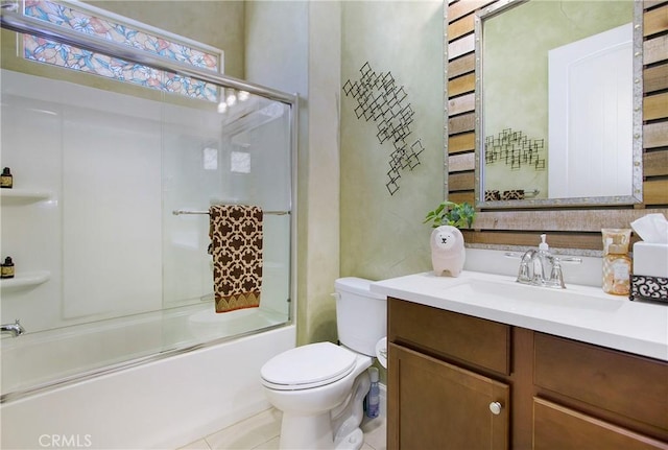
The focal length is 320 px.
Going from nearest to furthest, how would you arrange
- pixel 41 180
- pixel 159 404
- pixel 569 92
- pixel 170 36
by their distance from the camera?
pixel 569 92, pixel 159 404, pixel 41 180, pixel 170 36

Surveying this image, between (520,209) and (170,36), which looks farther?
(170,36)

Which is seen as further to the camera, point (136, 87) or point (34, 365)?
point (136, 87)

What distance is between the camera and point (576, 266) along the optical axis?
115cm

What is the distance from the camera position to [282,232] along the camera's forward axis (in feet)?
6.84

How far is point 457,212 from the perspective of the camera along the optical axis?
4.49 feet

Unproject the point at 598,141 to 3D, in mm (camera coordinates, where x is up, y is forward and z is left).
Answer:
(289, 1108, -915)

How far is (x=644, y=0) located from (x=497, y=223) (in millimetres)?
835

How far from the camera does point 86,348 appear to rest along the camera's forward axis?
1.95 metres

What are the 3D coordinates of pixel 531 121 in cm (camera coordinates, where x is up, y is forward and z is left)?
(41, 126, -78)

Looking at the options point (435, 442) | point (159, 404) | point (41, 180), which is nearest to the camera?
point (435, 442)

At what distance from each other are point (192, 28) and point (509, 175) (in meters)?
2.55

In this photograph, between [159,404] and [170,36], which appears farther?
[170,36]

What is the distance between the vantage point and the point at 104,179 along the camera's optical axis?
6.98ft

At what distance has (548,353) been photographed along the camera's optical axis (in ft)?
2.44

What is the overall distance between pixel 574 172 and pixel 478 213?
37 centimetres

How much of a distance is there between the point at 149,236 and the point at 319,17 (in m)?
1.86

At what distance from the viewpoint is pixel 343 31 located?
2.08 meters

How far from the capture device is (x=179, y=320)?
2098 mm

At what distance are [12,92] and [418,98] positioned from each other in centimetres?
230

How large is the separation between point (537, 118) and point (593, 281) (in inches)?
25.0

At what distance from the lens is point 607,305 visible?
0.93 m

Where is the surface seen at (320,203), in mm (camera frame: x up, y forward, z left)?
(138, 2016, 82)
